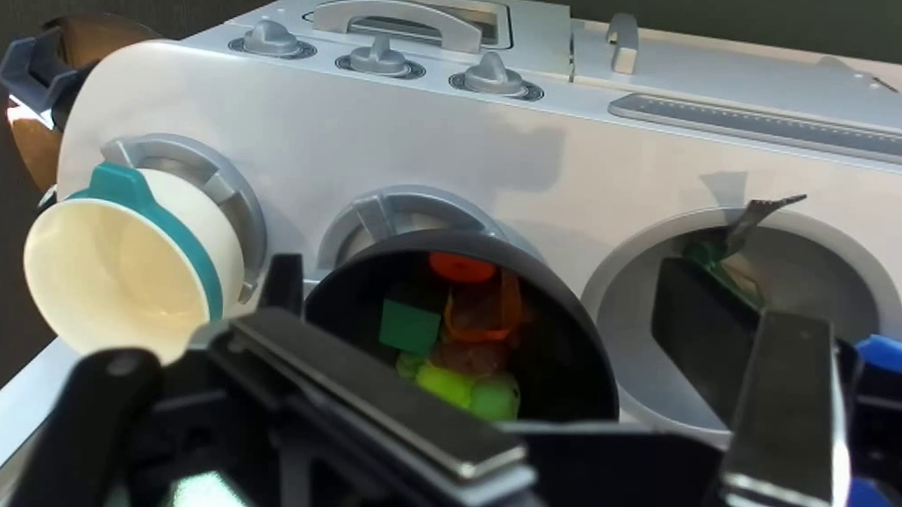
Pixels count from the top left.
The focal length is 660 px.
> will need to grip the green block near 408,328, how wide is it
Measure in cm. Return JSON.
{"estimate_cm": 3.4}
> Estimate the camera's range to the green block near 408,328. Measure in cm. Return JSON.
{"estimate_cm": 38.2}
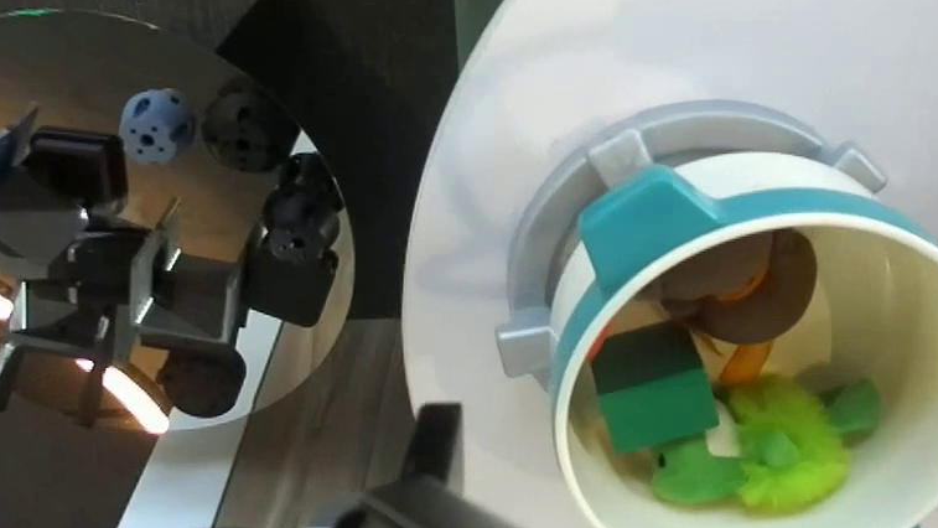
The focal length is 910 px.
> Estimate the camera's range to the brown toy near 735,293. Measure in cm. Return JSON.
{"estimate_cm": 26.5}
